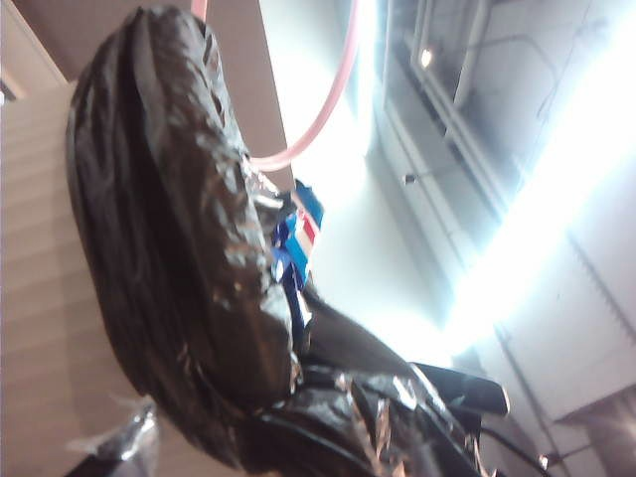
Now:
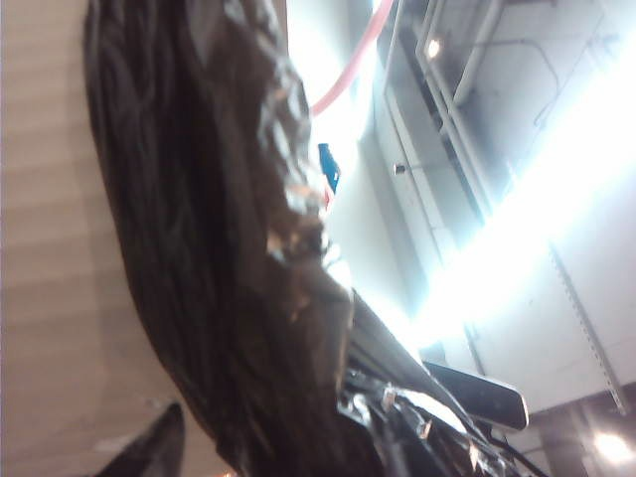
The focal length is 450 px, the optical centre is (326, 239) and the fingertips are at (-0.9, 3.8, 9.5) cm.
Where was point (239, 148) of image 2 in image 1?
[187, 225]
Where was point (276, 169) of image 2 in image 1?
[216, 237]
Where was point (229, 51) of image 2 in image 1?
[174, 151]
